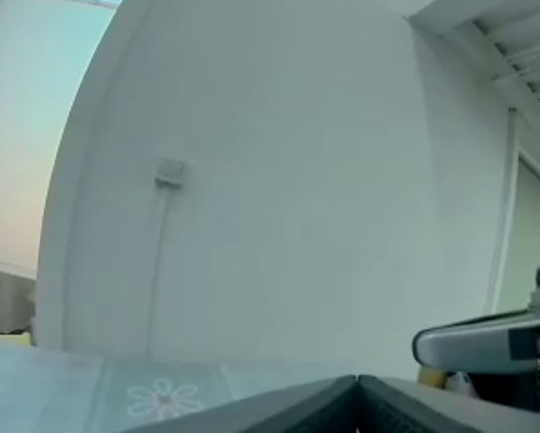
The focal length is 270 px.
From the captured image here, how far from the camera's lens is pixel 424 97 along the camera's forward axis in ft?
4.119

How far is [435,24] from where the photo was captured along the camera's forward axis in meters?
1.197

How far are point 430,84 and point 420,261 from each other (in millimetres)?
985

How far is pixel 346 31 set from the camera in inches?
44.67

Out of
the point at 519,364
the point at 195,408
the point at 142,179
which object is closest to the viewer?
the point at 519,364

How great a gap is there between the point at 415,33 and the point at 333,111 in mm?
797

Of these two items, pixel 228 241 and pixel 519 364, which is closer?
pixel 519 364

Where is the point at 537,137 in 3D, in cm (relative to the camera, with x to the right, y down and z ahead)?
(229.6, -80.8, 166.5)

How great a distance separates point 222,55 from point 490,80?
173.3 centimetres

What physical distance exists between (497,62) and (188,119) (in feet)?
6.320

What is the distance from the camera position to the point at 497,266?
54.97 inches

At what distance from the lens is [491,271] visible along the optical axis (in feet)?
4.616

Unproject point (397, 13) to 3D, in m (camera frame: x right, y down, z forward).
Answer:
(0.604, -1.135, 1.220)

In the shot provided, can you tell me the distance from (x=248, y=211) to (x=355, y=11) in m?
1.092

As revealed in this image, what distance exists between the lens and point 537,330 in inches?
3.90

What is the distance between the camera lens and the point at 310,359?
3.455 feet

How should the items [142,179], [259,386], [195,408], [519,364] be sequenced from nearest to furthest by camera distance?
[519,364]
[195,408]
[259,386]
[142,179]

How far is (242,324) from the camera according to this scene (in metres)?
0.993

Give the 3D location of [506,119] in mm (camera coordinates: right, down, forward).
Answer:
(1685, -800, 1503)

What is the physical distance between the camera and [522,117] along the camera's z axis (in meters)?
1.535

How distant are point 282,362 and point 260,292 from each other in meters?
0.313

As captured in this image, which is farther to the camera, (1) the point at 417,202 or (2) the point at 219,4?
(1) the point at 417,202

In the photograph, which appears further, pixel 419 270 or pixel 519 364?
pixel 419 270
